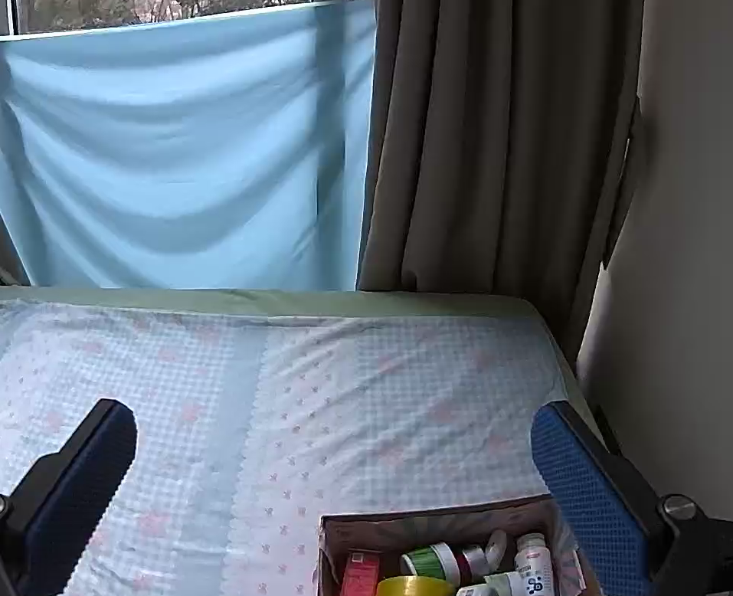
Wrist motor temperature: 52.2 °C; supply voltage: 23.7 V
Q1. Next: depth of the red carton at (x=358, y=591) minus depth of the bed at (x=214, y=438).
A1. -8.8 inches

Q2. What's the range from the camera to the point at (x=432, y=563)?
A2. 19.1 inches

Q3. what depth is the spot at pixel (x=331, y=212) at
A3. 42.1 inches

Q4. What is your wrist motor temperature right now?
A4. My wrist motor temperature is 52.2 °C.

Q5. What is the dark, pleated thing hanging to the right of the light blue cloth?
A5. It is a curtain.

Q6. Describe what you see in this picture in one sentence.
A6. Two blue-padded gripper fingers are held over a bed with a patterned sheet, where an open box of bottles and other small items sits near a window with a light blue cloth and a dark curtain.

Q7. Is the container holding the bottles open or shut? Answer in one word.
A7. Open

